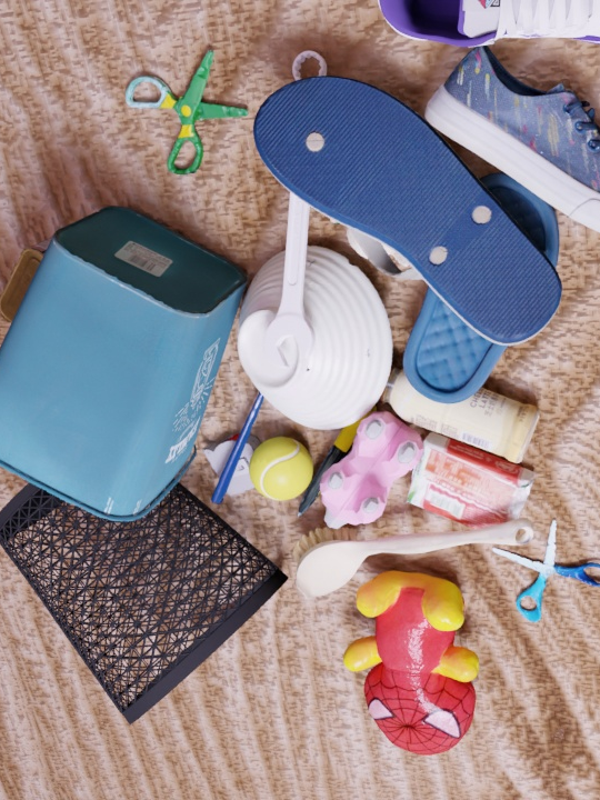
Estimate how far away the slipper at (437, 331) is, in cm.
89.2
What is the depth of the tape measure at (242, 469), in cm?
108.9
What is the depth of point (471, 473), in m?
0.993
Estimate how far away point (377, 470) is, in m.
0.965
